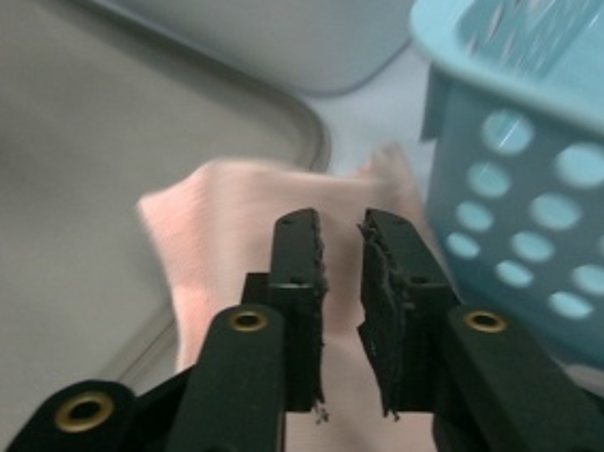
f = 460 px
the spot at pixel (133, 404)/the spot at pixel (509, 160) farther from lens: The spot at pixel (509, 160).
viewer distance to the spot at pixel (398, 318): 7.6 centimeters.
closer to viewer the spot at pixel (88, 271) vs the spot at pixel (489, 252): The spot at pixel (489, 252).
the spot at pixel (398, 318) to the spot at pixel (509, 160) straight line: 4.4 centimeters.
